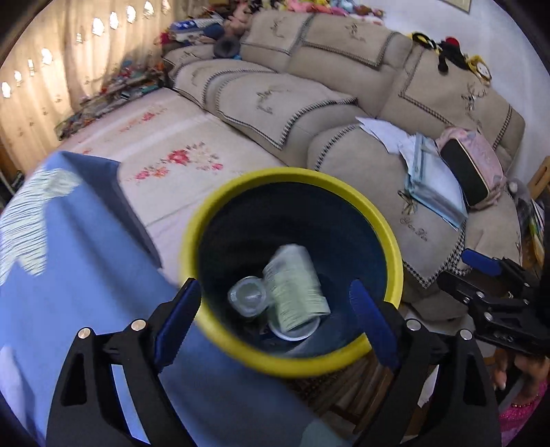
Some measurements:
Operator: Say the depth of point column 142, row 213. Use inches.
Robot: 30.1
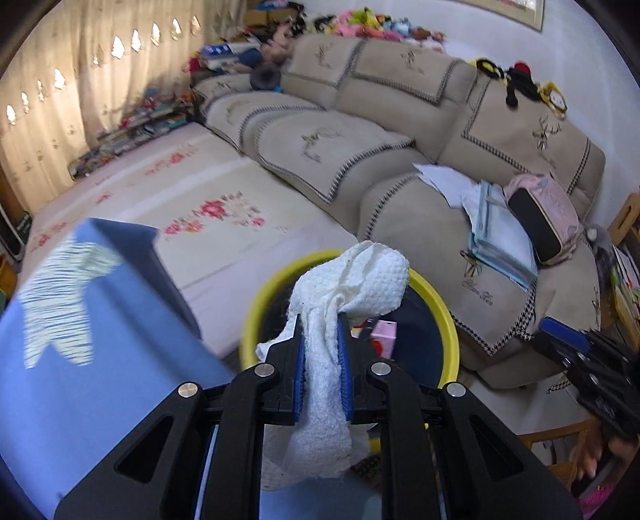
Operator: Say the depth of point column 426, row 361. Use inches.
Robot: 10.5
